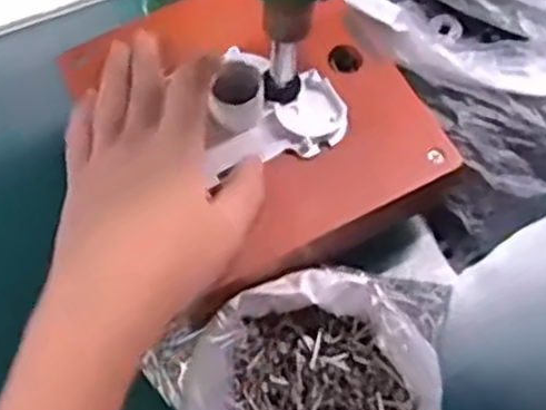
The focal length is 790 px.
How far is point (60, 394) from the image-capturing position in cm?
30.2

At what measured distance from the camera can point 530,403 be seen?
0.42 metres

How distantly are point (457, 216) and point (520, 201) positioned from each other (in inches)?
1.33

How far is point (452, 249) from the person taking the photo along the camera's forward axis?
1.422 feet

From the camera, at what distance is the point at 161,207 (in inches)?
12.90

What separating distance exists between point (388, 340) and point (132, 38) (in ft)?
0.63

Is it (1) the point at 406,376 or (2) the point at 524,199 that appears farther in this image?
(2) the point at 524,199

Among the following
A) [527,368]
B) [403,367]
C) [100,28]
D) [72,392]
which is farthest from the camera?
[100,28]

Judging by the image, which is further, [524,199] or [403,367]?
[524,199]

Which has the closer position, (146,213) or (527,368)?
(146,213)

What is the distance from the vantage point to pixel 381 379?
389mm

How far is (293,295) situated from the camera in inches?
14.68

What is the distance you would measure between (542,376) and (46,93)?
1.008 ft

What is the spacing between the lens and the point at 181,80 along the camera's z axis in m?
0.34

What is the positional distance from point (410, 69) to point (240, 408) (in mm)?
198

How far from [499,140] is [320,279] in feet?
0.41

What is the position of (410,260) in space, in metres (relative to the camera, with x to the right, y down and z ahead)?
(0.076, 0.029, 0.464)

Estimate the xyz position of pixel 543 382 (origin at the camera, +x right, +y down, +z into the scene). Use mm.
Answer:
(131, 85, 423)

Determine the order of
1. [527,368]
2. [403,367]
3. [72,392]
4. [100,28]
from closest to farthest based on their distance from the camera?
[72,392] → [403,367] → [527,368] → [100,28]

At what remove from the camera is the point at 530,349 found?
429 millimetres

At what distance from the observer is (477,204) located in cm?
42.4

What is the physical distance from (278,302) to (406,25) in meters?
0.17

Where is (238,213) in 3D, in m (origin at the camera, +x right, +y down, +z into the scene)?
(-0.015, 0.003, 0.344)
